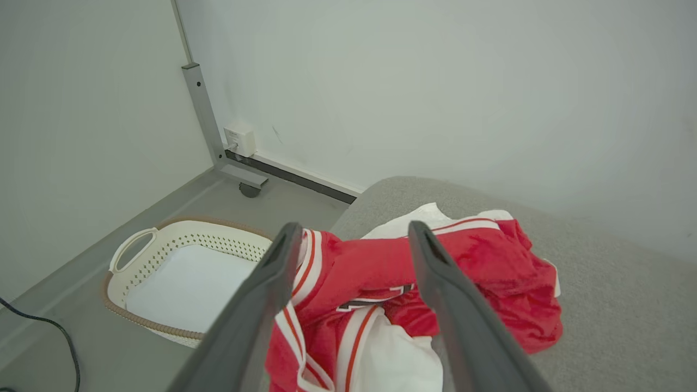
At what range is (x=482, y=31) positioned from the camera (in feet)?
1.511

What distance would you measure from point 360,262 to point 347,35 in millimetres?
528

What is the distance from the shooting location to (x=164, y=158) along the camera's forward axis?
2.236 feet

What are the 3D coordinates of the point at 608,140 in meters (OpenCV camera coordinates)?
(0.465, -0.086, 0.457)

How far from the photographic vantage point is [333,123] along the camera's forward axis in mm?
713

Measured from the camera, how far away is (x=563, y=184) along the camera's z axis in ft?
1.751

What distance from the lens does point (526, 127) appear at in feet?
1.671

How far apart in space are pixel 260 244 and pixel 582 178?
0.662 metres

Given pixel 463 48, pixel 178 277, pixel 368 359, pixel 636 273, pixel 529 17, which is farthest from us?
pixel 178 277

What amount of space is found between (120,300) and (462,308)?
622 millimetres

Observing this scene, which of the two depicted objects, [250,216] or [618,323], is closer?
[618,323]

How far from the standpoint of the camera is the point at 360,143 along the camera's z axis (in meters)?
0.707

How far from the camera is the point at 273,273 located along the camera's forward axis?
3.06 inches

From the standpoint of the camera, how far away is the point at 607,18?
377 millimetres

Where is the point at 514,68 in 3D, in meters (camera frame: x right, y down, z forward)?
(0.298, -0.213, 0.468)

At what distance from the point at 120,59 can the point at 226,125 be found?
0.361 m

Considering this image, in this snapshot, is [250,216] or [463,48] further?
[250,216]

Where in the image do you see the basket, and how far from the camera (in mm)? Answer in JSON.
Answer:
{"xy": [218, 244], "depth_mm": 607}
